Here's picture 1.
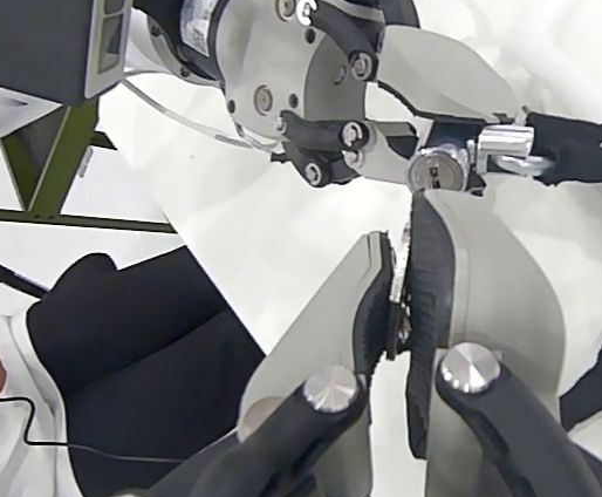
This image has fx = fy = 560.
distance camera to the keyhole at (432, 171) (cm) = 18.8
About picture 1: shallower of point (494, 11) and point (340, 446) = point (340, 446)
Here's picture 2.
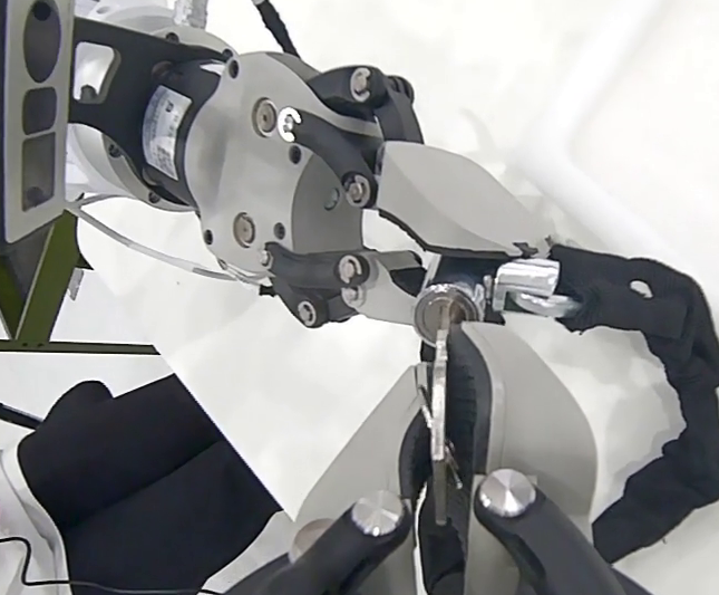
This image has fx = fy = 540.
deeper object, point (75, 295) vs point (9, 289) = point (75, 295)
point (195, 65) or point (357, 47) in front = point (195, 65)
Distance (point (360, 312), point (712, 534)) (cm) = 18.2
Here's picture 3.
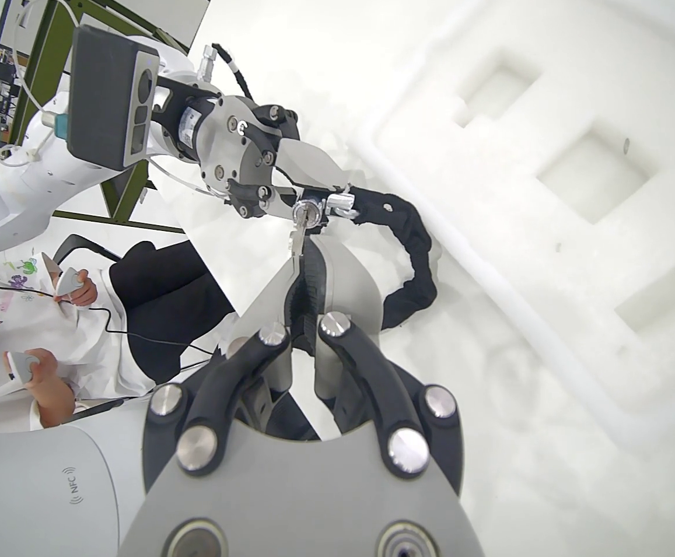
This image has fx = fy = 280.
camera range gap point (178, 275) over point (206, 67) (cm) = 52.2
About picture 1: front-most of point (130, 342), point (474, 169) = point (474, 169)
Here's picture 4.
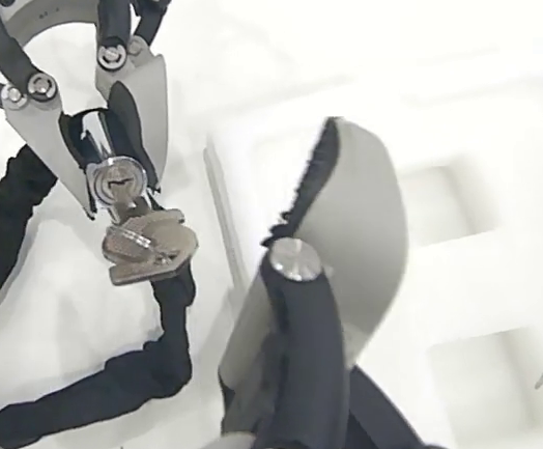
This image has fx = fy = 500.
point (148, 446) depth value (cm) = 28.8
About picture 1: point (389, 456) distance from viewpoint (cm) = 36.2
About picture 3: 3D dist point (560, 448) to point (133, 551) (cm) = 29.0
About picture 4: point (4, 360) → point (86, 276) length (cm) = 7.1
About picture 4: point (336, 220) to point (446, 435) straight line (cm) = 21.9
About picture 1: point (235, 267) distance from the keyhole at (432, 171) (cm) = 32.1
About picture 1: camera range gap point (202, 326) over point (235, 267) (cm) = 33.2
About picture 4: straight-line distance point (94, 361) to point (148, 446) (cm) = 5.5
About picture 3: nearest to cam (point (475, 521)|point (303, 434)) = point (475, 521)
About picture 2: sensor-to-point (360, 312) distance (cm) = 19.2
